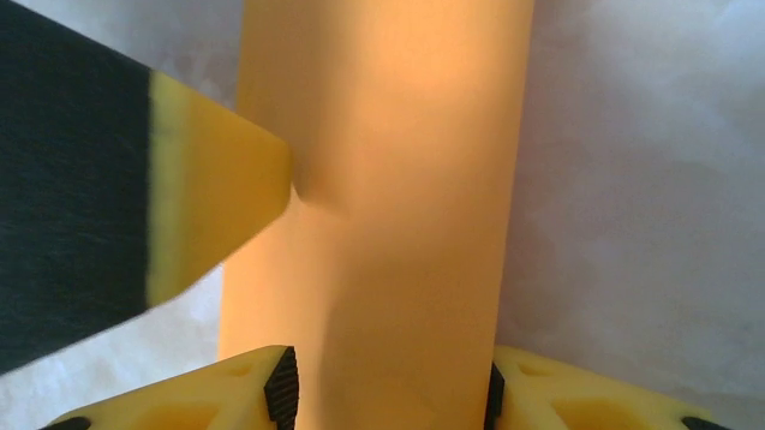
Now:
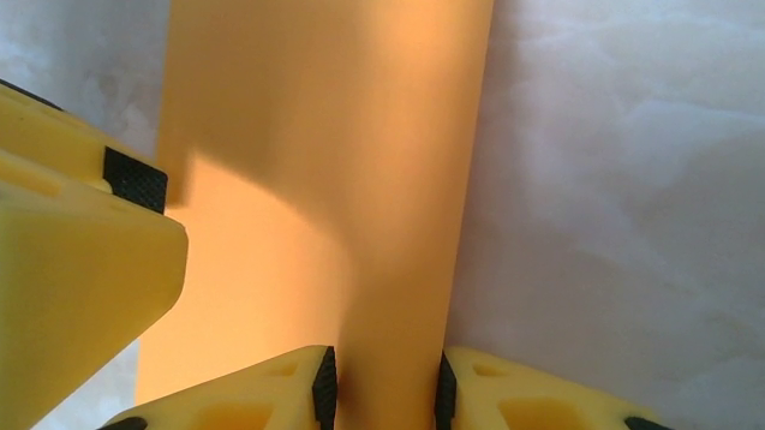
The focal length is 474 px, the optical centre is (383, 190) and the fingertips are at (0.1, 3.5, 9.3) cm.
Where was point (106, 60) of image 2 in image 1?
[181, 41]
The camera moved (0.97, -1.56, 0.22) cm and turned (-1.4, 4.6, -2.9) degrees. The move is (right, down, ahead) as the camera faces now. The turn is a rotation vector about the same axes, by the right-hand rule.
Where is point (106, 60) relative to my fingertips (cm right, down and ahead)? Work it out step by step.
Same point in image 1: (181, 41)
Lens distortion: small
Without the rotation = (181, 41) rotated by (1.4, -4.6, 2.9) degrees = (141, 11)
Disparity in y = 11 - 60 = -49 px
Pixels from centre = 11 - 190 = -179 px
Depth = (focal length * move down - pixels from centre * move ahead) / disparity = (474 * (-1.56) - (-179) * 0.22) / (-49) = (-739.44 - (-39.38)) / (-49) = -700.06 / (-49) = 14.3 cm
Right of the camera ~ -8.5 cm
Down from the camera ~ -4.0 cm
From the fingertips = (right, down, depth) - fingertips = (-8.5, -4.0, 14.3) - (0.1, 3.5, 9.3) = (-8.6, -7.5, 5.0) cm
Between the fingers? no
